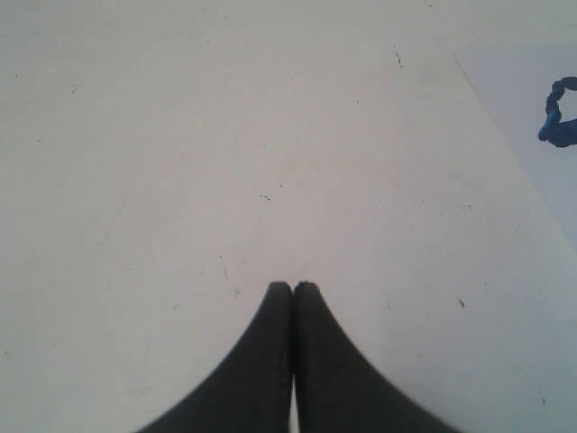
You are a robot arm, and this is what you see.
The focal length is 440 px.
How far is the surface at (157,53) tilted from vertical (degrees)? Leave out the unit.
90

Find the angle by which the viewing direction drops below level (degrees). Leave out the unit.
49

